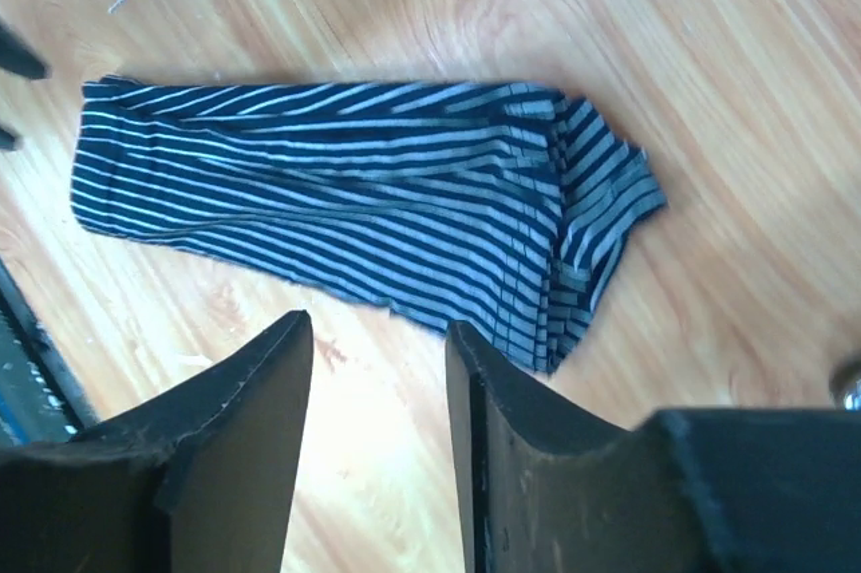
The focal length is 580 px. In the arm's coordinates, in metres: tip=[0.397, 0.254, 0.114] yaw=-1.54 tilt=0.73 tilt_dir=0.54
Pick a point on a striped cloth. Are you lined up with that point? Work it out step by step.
Striped cloth: at (442, 200)
Spot straight below the gripper: (474, 250)
Gap right in the picture ≈ -0.014 m
Gap up in the picture ≈ 0.019 m
Picture right, in the arm's axes = (cos(yaw), sin(yaw)) = (cos(-1.54), sin(-1.54)) = (0.031, -1.000)
Picture up, in the arm's axes = (-sin(yaw), cos(yaw)) = (1.000, 0.031)
Move = gap right × picture right + gap up × picture up = -0.014 × (0.031, -1.000) + 0.019 × (1.000, 0.031) = (0.019, 0.015) m
New position = tip + move = (0.397, 0.254) + (0.019, 0.015) = (0.416, 0.269) m
Distance to move = √(0.019² + 0.015²) = 0.024 m
Lined up (within 0.02 m)? 0.024 ≥ 0.02, so no
